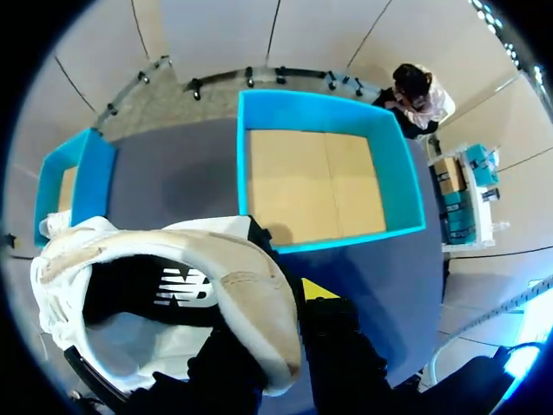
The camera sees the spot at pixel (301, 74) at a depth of 152 cm.
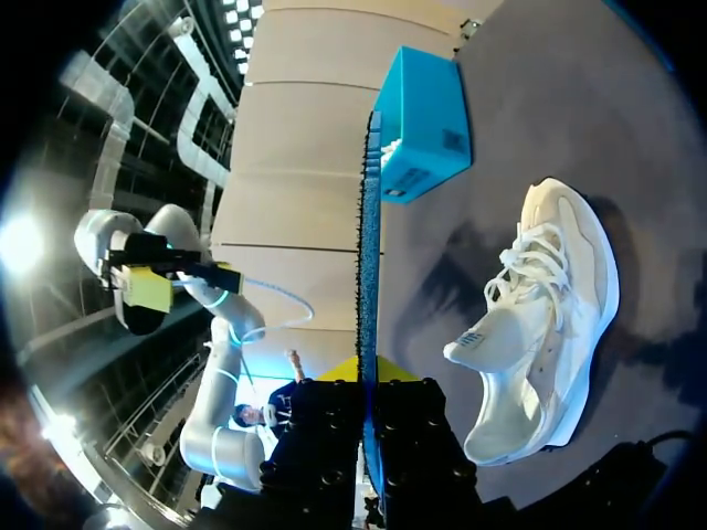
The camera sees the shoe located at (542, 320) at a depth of 13 cm.
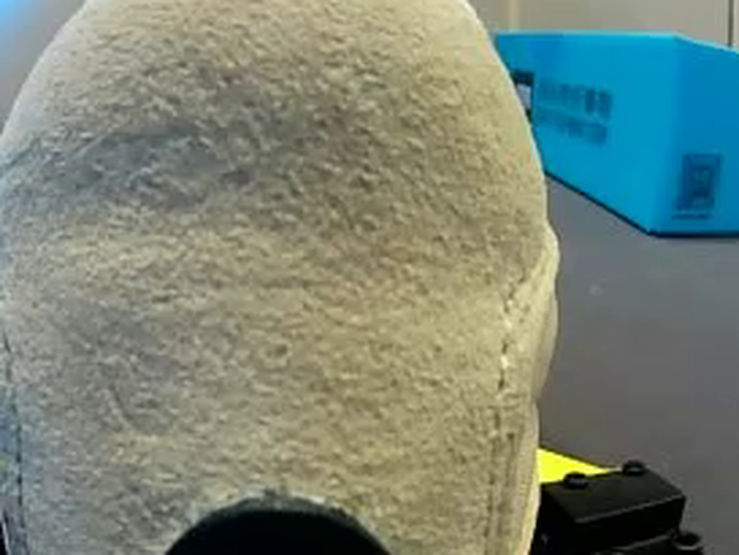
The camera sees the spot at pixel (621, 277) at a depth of 31 cm.
